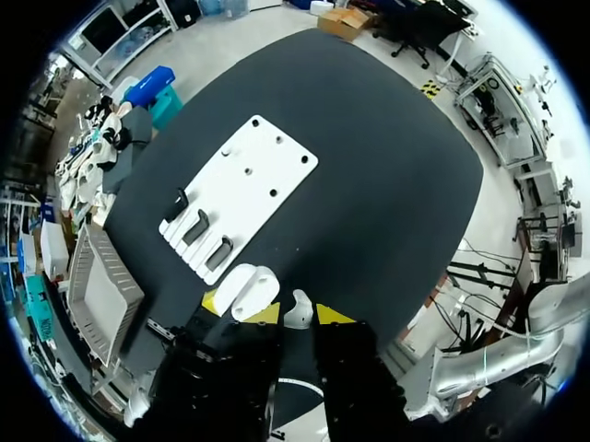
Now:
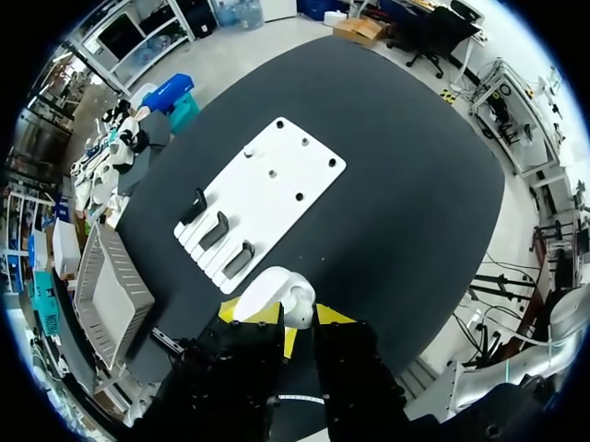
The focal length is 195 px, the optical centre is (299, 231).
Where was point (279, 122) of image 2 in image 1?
[255, 121]
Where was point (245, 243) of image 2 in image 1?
[224, 238]
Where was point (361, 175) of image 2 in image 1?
[333, 171]
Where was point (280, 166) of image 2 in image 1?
[255, 164]
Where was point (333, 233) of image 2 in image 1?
[305, 226]
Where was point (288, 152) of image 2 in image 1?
[262, 150]
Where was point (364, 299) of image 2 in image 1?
[336, 287]
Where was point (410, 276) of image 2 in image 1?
[381, 266]
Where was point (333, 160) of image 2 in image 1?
[305, 157]
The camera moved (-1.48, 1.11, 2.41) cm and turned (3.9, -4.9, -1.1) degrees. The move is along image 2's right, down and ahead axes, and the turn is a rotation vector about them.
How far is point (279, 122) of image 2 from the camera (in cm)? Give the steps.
Same point in image 1: (255, 121)
Lens distortion: too large to triangulate
Estimated depth ≈ 31.2 cm
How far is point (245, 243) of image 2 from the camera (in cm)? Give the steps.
Same point in image 1: (224, 238)
Lens distortion: small
Corrected for the turn = (224, 238) rotated by (-3.9, 4.9, 1.1) degrees = (242, 250)
Parallax in y = 250 - 243 = 7 px, too small to triangulate
Estimated depth ≈ 26.8 cm
